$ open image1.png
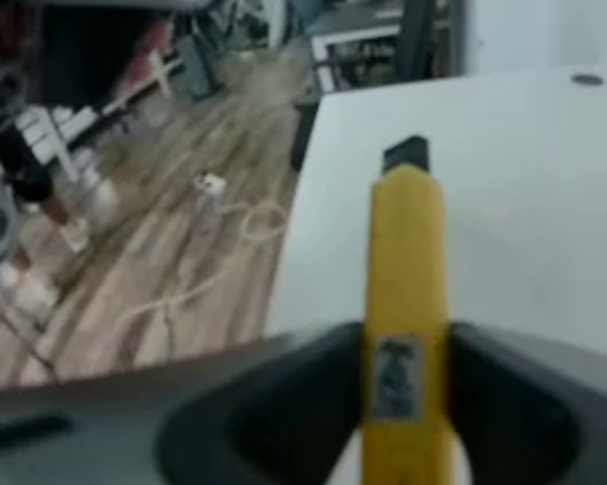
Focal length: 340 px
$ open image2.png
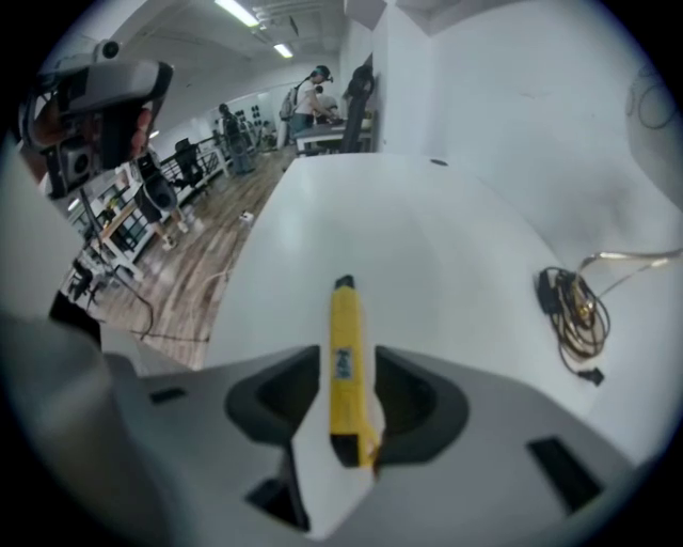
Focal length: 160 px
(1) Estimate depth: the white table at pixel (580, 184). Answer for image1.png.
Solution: Approximately 29.3 cm.
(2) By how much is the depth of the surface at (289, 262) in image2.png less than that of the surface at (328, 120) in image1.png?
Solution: 37.7 cm.
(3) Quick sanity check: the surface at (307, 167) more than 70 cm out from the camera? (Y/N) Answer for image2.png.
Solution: N.
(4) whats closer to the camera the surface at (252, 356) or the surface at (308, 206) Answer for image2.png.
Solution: The surface at (252, 356).
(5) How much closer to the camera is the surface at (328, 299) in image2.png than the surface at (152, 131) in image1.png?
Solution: 322.7 cm.
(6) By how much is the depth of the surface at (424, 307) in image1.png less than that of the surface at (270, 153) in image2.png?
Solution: 439.7 cm.
